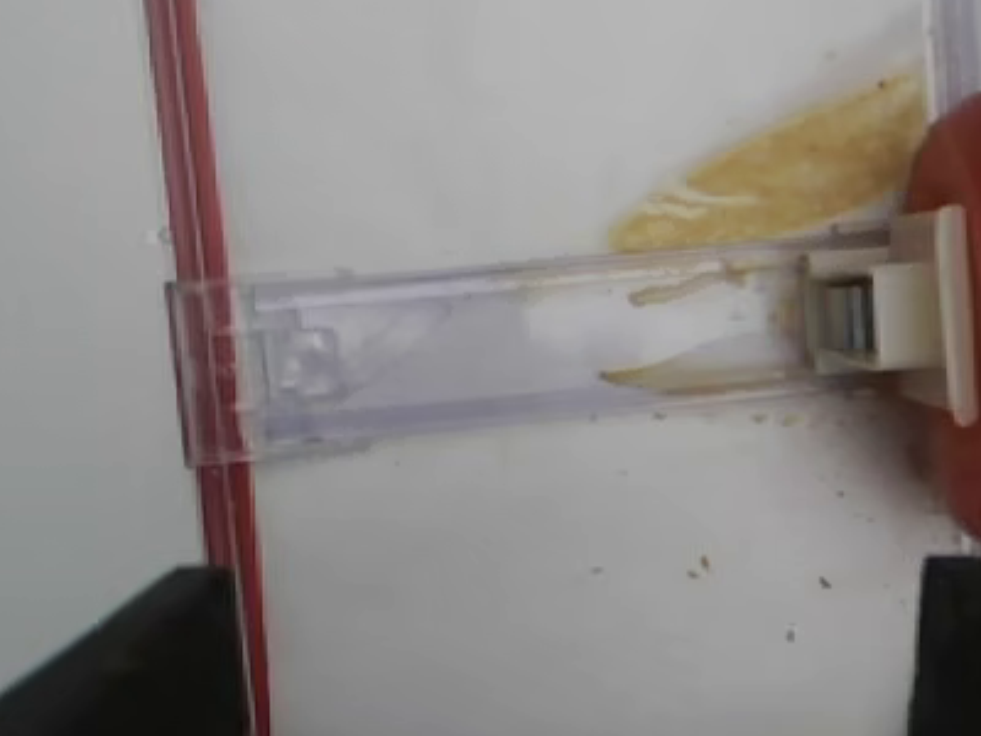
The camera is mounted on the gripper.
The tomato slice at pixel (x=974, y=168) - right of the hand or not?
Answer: Yes
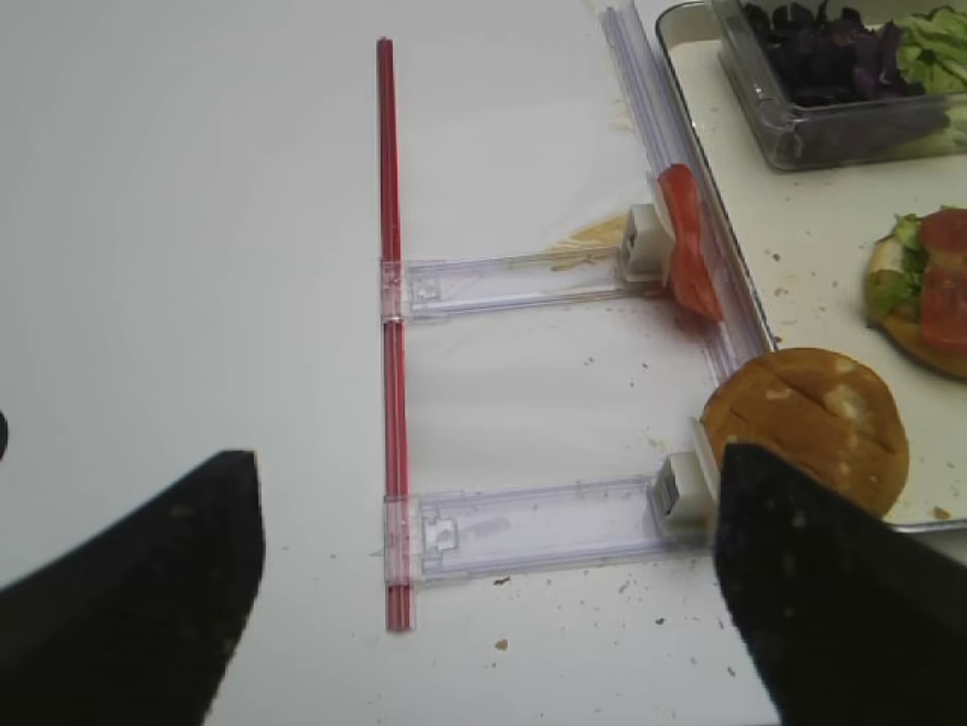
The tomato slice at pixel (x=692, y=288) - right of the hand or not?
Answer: Yes
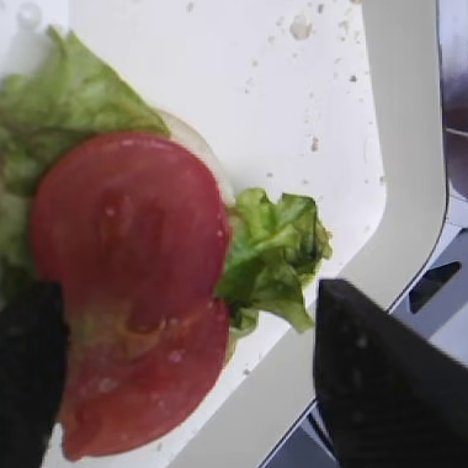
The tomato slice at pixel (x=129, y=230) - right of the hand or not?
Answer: No
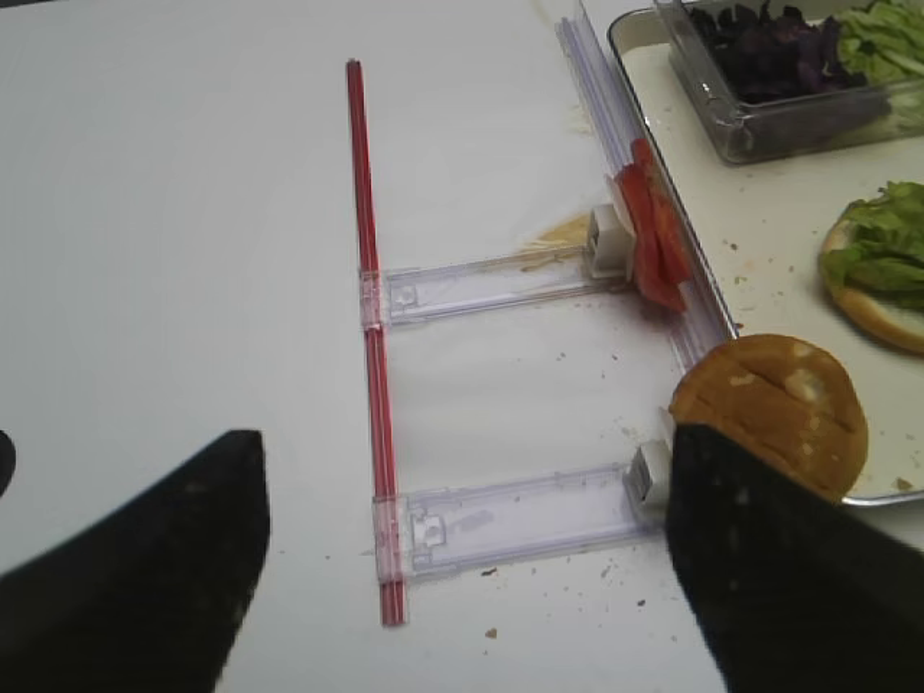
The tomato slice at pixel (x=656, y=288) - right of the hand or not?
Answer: Yes
